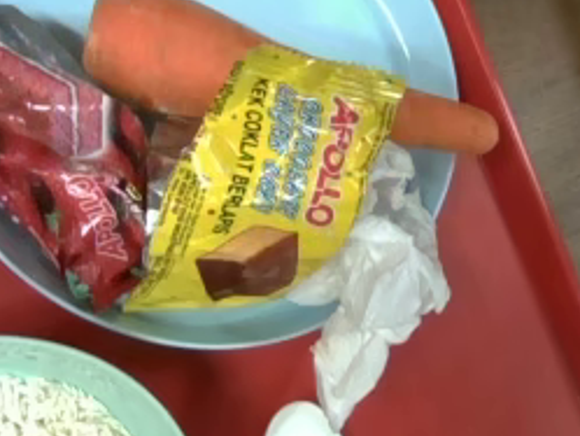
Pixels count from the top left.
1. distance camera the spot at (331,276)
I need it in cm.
26.2 cm
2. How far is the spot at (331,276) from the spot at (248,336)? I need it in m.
0.039 m
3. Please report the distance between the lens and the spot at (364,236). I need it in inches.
9.9 in
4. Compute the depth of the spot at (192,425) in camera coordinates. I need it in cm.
28.6 cm
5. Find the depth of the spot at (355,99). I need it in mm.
219 mm
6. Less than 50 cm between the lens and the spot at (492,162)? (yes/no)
yes
